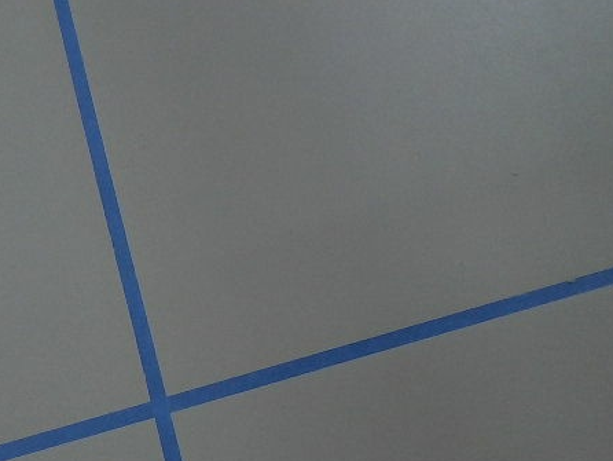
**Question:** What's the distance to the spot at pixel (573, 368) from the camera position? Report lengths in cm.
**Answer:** The depth is 39.9 cm.

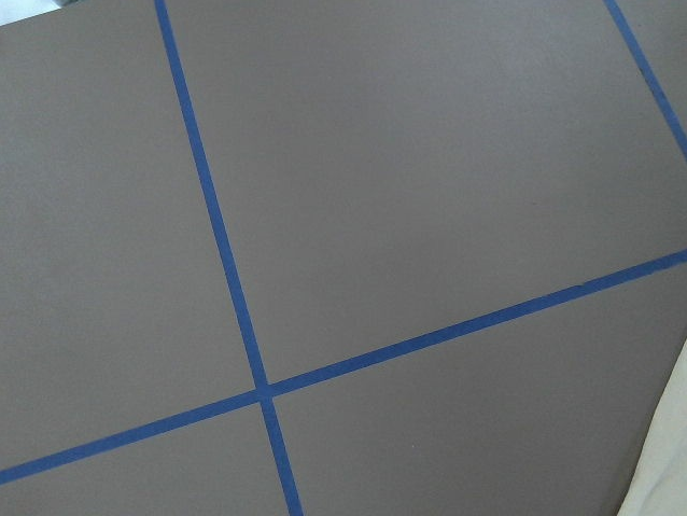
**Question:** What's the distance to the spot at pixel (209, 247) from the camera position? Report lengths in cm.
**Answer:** The depth is 41.6 cm.

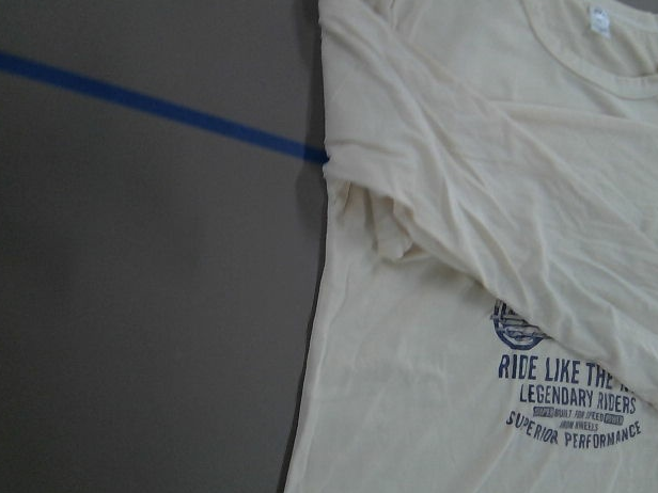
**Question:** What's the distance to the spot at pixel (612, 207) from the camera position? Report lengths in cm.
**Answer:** The depth is 38.4 cm.

